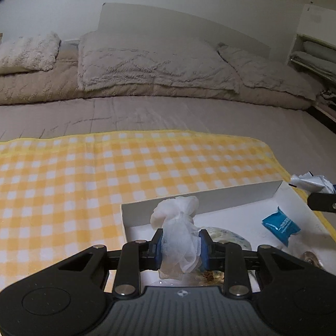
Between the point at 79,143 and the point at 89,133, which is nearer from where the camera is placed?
the point at 79,143

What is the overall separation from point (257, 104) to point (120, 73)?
71.2cm

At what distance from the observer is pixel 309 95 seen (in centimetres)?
99.8

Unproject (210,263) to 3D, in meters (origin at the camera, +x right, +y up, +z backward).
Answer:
(0.022, -0.051, -0.092)

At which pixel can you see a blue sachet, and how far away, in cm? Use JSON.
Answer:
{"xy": [281, 226], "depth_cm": 28.3}

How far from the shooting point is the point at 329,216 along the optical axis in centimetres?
35.0

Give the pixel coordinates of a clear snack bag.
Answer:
[224, 234]

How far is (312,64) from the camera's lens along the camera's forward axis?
95.9 centimetres

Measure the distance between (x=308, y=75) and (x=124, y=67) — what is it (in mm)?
1439

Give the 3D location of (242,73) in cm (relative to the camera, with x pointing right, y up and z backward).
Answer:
(38.3, 51.3, -88.0)

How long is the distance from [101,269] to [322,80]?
5.945ft

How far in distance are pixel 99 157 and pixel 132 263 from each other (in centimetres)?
32.8

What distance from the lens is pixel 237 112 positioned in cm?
74.9

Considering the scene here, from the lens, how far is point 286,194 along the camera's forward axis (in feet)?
1.100

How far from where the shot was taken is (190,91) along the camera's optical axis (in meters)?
0.769

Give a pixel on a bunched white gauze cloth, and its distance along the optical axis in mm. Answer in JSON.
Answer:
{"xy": [179, 232], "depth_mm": 125}

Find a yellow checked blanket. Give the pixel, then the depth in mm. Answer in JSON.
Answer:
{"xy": [79, 186], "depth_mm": 310}

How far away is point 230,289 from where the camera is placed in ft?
0.183

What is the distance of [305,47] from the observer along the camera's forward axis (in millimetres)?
1033

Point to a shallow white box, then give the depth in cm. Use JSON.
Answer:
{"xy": [208, 198], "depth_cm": 28.8}

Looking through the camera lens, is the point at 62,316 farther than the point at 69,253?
No
